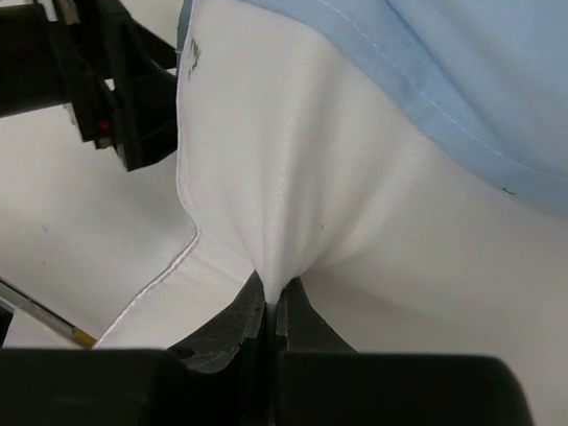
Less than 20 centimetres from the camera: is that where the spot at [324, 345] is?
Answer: yes
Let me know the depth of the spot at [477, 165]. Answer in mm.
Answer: 217
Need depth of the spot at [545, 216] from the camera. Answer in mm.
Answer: 238
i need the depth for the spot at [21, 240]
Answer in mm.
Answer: 458
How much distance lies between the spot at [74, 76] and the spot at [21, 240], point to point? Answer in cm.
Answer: 29.9
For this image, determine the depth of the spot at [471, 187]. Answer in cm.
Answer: 22.3
